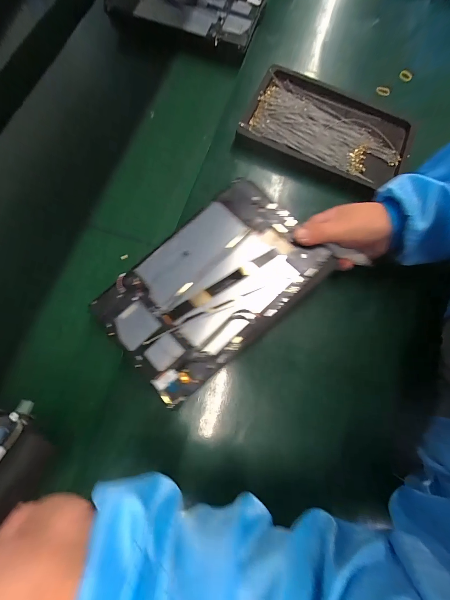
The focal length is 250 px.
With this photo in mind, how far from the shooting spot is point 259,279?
283mm

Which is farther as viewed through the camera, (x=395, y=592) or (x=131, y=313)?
(x=131, y=313)

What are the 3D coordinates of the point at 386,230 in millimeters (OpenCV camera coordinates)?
(170, -73, 265)

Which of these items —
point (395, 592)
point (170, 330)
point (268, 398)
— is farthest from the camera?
point (268, 398)

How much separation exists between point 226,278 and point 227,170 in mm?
189

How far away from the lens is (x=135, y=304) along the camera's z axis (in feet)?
0.925

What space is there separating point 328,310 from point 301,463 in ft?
0.604

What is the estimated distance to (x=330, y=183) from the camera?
35.9 centimetres

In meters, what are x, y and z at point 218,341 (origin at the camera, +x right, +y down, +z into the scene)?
(-0.007, 0.045, 0.270)

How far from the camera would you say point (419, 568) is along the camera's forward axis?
143 mm

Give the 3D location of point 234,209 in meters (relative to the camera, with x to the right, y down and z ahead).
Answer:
(0.011, -0.109, 0.304)

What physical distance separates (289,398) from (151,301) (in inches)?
7.82

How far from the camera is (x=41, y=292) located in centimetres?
52.9

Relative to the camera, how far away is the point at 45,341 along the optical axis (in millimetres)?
312

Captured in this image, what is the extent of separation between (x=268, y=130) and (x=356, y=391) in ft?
1.247

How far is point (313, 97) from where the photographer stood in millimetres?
387

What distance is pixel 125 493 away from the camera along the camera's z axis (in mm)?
150

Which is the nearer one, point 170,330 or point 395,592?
point 395,592

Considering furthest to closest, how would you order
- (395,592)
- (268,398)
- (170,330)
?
(268,398) → (170,330) → (395,592)

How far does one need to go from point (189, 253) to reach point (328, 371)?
0.225 m

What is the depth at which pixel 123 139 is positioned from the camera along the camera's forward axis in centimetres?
63.3

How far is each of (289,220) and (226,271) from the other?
0.095m

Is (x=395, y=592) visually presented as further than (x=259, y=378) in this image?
No
